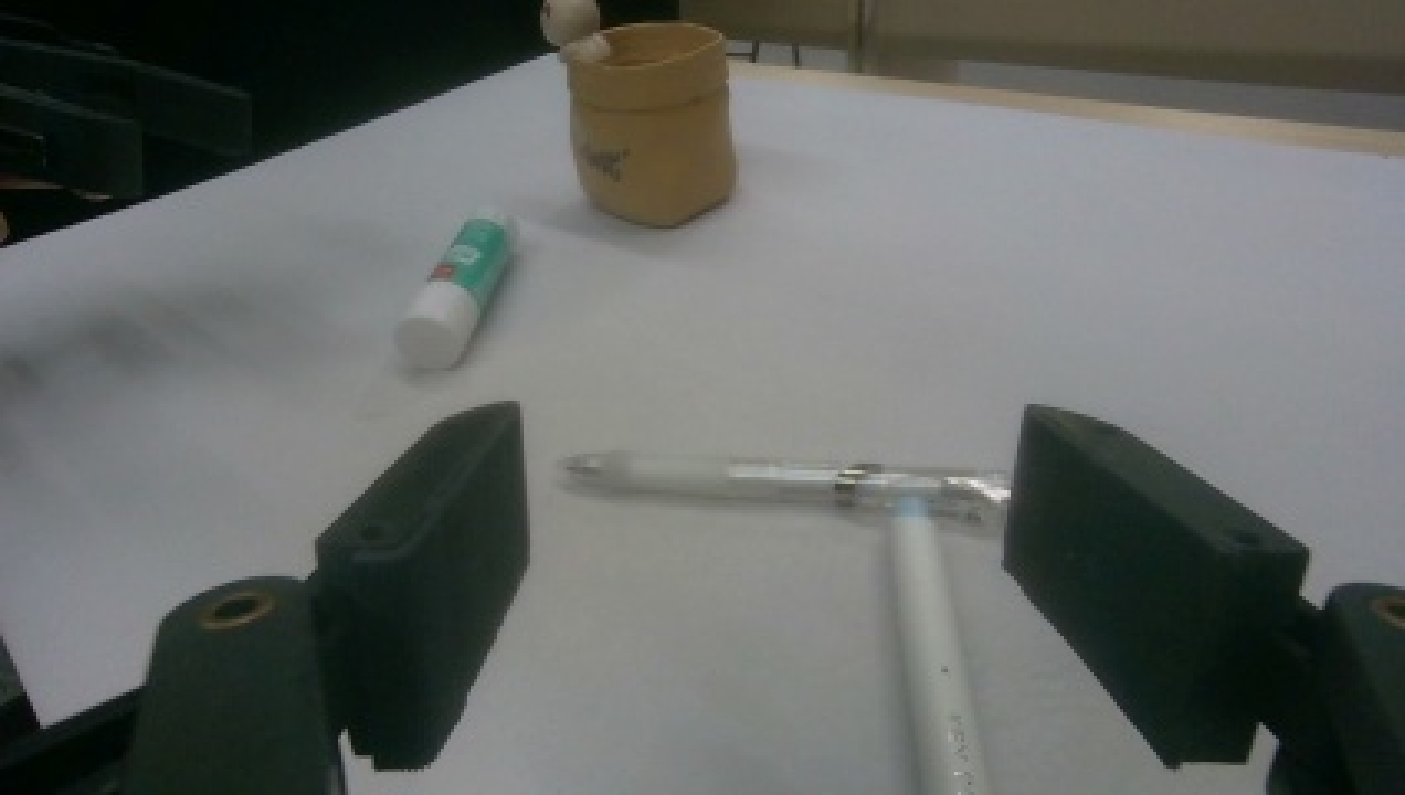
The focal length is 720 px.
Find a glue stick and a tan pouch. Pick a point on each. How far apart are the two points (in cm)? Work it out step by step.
Glue stick: at (435, 326), depth ≈ 26.7 cm
Tan pouch: at (651, 124), depth ≈ 32.7 cm
Offset across the image ≈ 12.4 cm
Depth offset = 32.7 - 26.7 = 6.0 cm
Distance = √(offset across the image² + depth offset²) = √(12.4² + 6.0²) = 13.8 cm
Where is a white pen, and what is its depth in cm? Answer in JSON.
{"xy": [962, 491], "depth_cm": 20.4}
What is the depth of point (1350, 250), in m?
0.281
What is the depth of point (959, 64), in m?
1.666
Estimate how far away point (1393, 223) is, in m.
0.293
